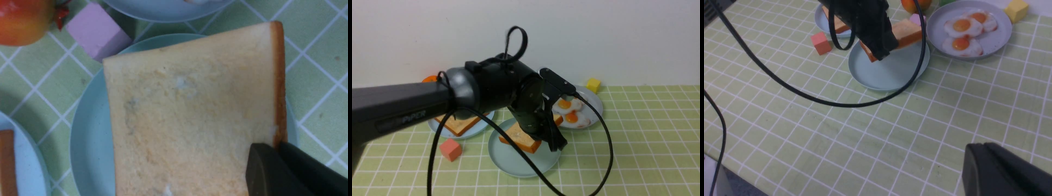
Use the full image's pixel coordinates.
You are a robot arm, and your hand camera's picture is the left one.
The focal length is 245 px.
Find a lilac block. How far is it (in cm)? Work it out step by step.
Location: (96, 33)
Edges: (83, 48), (113, 20)
Size in pixels = sqrt((113 - 83)^2 + (48 - 20)^2) = 41 px
Actual size ≈ 3.4 cm
Depth = focal length * actual size / size in pixels = 245 * 3.4 / 41 = 20.3 cm
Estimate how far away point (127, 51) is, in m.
0.209
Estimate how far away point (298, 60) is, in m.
0.228
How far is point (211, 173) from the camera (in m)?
0.117
